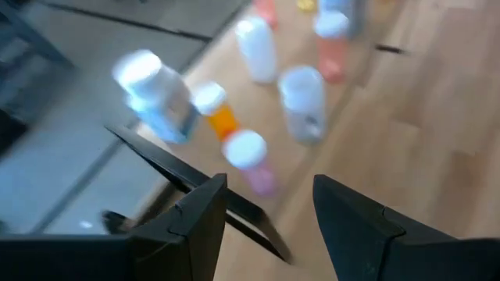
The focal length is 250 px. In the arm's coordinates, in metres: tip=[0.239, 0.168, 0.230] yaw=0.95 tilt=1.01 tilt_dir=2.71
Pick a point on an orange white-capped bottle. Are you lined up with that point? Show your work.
Orange white-capped bottle: at (332, 20)
Where the gripper would land if lowered vertically: (319, 276)
Offset right in the image ≈ 0.053 m
Offset up in the image ≈ 0.166 m
Image right, in the arm's axes = (cos(yaw), sin(yaw)) = (cos(0.95), sin(0.95)) = (0.582, 0.813)
Image up, in the arm's axes = (-sin(yaw), cos(yaw)) = (-0.813, 0.582)
Move = offset right · image right + offset up · image up = 0.053 · (0.582, 0.813) + 0.166 · (-0.813, 0.582) = (-0.104, 0.140) m
Target = tip + move = (0.239, 0.168) + (-0.104, 0.140) = (0.135, 0.308) m
Length of the move = √((-0.104)² + 0.140²) = 0.174 m
Lined up (within 0.02 m)? 0.174 ≥ 0.02, so no
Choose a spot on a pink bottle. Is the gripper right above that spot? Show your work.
Pink bottle: at (245, 147)
Where the gripper would land if lowered vertically: (319, 276)
Offset right in the image ≈ -0.024 m
Offset up in the image ≈ 0.047 m
Image right, in the arm's axes = (cos(yaw), sin(yaw)) = (cos(0.95), sin(0.95)) = (0.582, 0.813)
Image up, in the arm's axes = (-sin(yaw), cos(yaw)) = (-0.813, 0.582)
Move = offset right · image right + offset up · image up = -0.024 · (0.582, 0.813) + 0.047 · (-0.813, 0.582) = (-0.052, 0.008) m
Target = tip + move = (0.239, 0.168) + (-0.052, 0.008) = (0.187, 0.176) m
Length of the move = √((-0.052)² + 0.008²) = 0.053 m
Lined up (within 0.02 m)? 0.053 ≥ 0.02, so no
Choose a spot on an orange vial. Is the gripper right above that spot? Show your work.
Orange vial: at (208, 100)
Where the gripper would land if lowered vertically: (319, 276)
Offset right in the image ≈ -0.054 m
Offset up in the image ≈ 0.096 m
Image right, in the arm's axes = (cos(yaw), sin(yaw)) = (cos(0.95), sin(0.95)) = (0.582, 0.813)
Image up, in the arm's axes = (-sin(yaw), cos(yaw)) = (-0.813, 0.582)
Move = offset right · image right + offset up · image up = -0.054 · (0.582, 0.813) + 0.096 · (-0.813, 0.582) = (-0.109, 0.012) m
Target = tip + move = (0.239, 0.168) + (-0.109, 0.012) = (0.130, 0.180) m
Length of the move = √((-0.109)² + 0.012²) = 0.110 m
Lined up (within 0.02 m)? 0.110 ≥ 0.02, so no
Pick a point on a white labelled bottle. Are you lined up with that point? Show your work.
White labelled bottle: at (254, 32)
Where the gripper would land if lowered vertically: (319, 276)
Offset right in the image ≈ -0.017 m
Offset up in the image ≈ 0.175 m
Image right, in the arm's axes = (cos(yaw), sin(yaw)) = (cos(0.95), sin(0.95)) = (0.582, 0.813)
Image up, in the arm's axes = (-sin(yaw), cos(yaw)) = (-0.813, 0.582)
Move = offset right · image right + offset up · image up = -0.017 · (0.582, 0.813) + 0.175 · (-0.813, 0.582) = (-0.152, 0.088) m
Target = tip + move = (0.239, 0.168) + (-0.152, 0.088) = (0.087, 0.256) m
Length of the move = √((-0.152)² + 0.088²) = 0.176 m
Lined up (within 0.02 m)? 0.176 ≥ 0.02, so no
